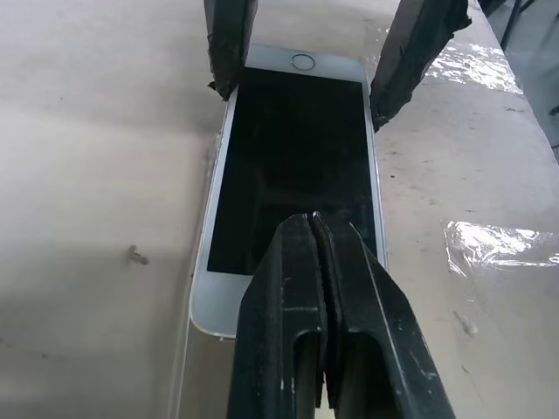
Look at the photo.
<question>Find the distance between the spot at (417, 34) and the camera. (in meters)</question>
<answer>It's roughly 0.110 meters from the lens.</answer>
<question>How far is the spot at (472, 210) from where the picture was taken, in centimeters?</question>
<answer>13.7 centimeters.</answer>
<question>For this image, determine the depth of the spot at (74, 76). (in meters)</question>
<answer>Roughly 0.148 meters.</answer>
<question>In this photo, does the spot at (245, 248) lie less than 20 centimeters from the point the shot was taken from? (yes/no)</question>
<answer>Yes</answer>
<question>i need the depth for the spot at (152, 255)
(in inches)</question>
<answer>It's about 4.3 inches away.</answer>
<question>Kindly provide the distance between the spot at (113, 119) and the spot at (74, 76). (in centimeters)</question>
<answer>Best guess: 3.3 centimeters.</answer>
